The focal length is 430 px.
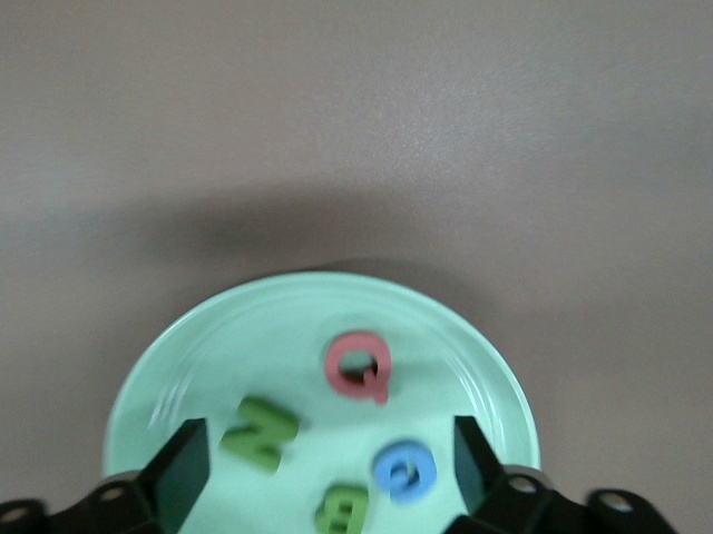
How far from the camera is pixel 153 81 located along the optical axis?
0.18 m

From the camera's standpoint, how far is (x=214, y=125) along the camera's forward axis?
0.621 feet

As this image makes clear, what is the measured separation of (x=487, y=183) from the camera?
194 mm

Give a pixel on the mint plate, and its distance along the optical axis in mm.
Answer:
(223, 334), 203 mm

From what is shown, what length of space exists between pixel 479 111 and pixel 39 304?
0.23 m

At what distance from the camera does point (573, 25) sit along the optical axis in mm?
181

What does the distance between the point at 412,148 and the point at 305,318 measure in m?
0.09

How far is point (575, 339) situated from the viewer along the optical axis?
210 mm

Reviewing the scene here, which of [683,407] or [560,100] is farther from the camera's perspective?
[683,407]

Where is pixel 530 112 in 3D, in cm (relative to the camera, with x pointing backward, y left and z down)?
(-18.8, -7.5, -6.9)

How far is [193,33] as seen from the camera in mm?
181

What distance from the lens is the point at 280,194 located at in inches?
7.70

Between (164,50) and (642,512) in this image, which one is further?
(164,50)

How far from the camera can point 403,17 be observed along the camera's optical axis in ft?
0.59

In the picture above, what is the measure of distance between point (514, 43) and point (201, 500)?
264mm

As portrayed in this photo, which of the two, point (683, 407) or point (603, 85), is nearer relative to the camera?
point (603, 85)

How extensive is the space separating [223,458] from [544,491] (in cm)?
16.9

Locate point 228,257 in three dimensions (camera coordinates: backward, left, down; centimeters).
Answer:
(-20.2, 6.1, -0.5)
